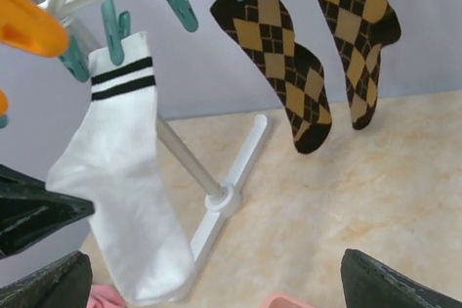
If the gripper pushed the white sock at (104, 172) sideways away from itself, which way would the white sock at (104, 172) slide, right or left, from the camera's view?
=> left
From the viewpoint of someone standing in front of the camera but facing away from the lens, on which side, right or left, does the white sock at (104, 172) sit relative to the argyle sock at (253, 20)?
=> left
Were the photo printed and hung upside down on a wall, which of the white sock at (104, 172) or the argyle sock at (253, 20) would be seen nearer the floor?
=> the argyle sock
